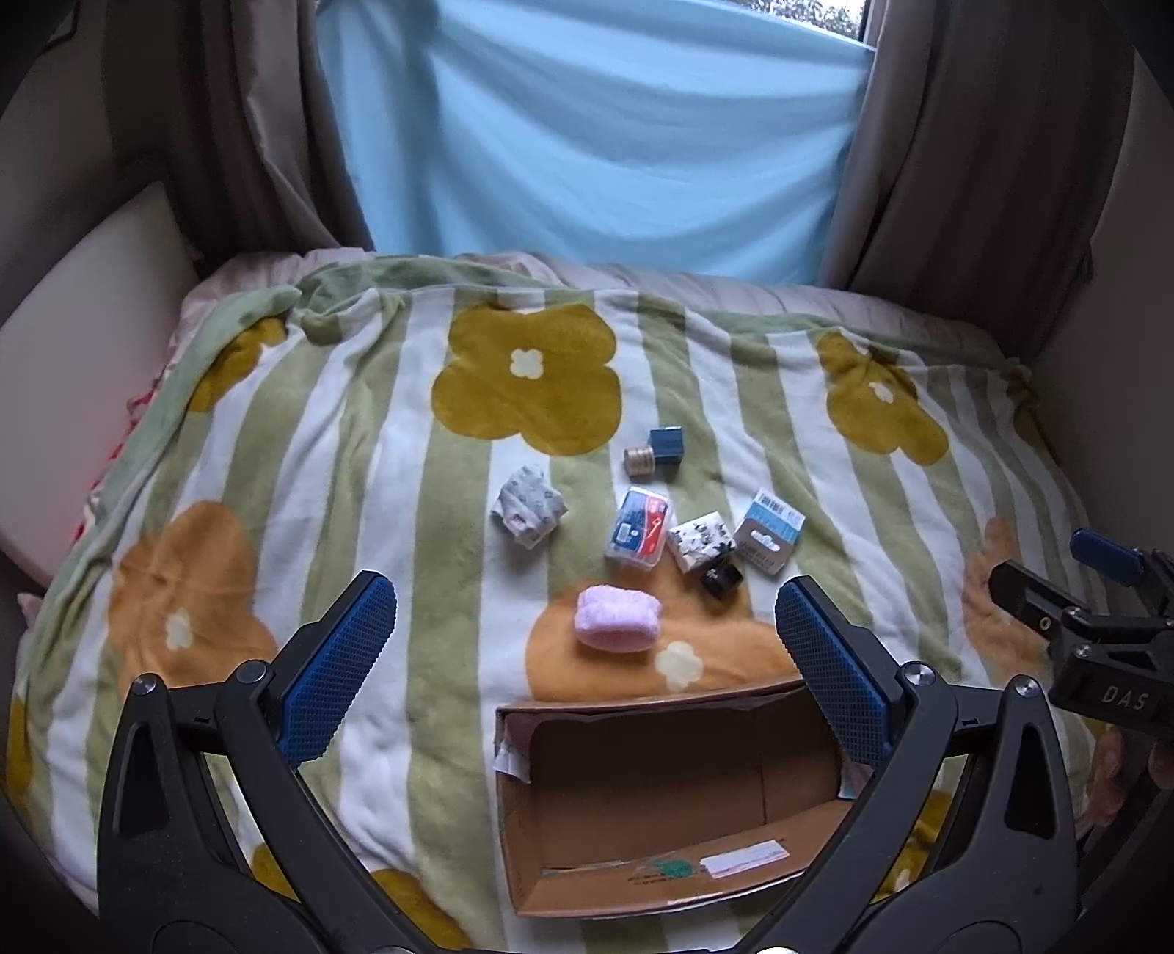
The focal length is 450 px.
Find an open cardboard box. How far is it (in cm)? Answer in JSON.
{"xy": [661, 800], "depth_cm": 34.7}
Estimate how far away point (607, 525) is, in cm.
50.6
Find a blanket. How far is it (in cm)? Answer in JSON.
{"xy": [353, 456], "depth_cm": 51.0}
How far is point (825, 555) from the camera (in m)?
0.486
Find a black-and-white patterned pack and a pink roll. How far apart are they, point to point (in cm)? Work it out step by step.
Black-and-white patterned pack: at (703, 541), depth ~ 47.6 cm
Pink roll: at (617, 618), depth ~ 41.5 cm
Difference across the image ~ 11.8 cm
Depth difference = 47.6 - 41.5 = 6.1 cm
Straight-line distance = sqrt(difference across the image**2 + depth difference**2) = sqrt(11.8**2 + 6.1**2) = 13.3 cm
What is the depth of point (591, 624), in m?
0.418
